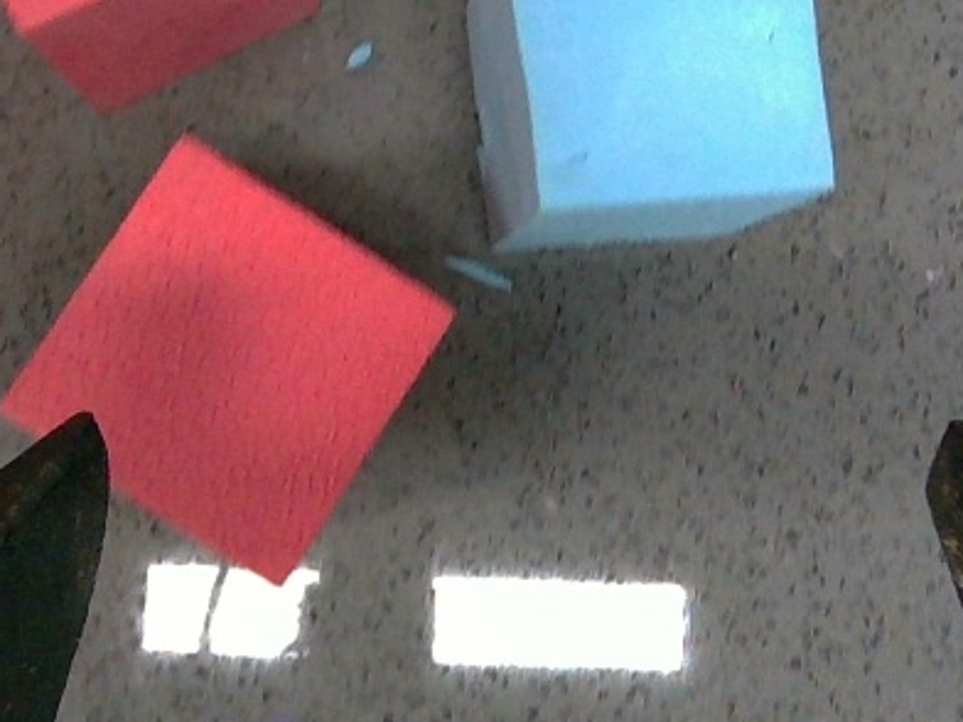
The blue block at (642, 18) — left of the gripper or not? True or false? false
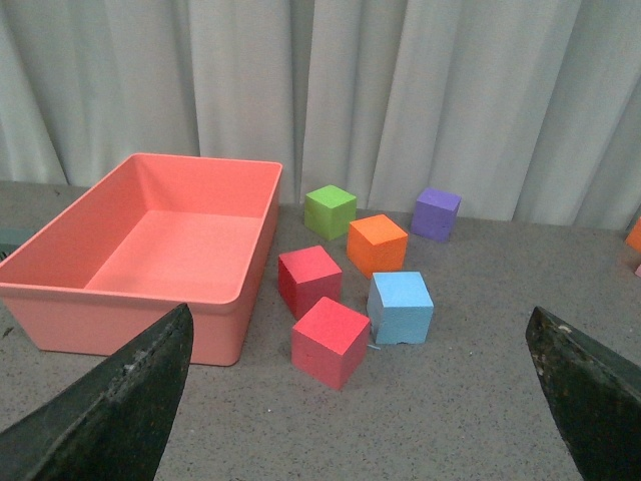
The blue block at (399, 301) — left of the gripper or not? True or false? false
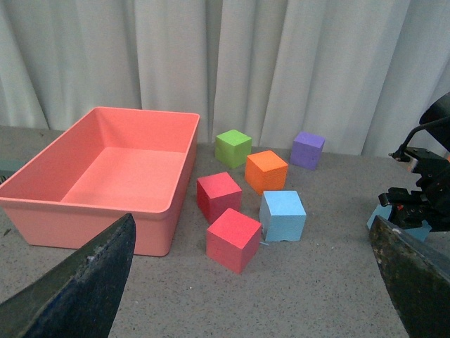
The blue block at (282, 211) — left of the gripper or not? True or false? false
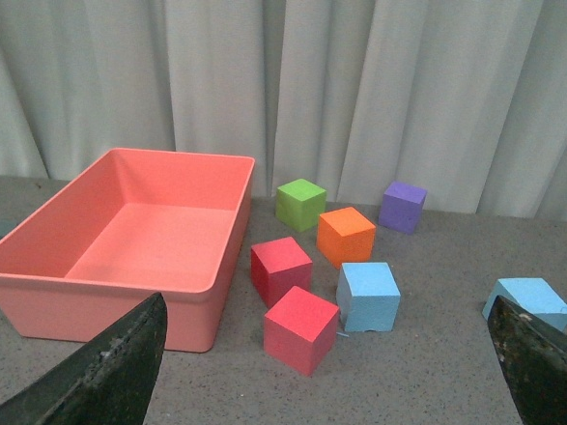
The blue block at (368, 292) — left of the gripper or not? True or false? false
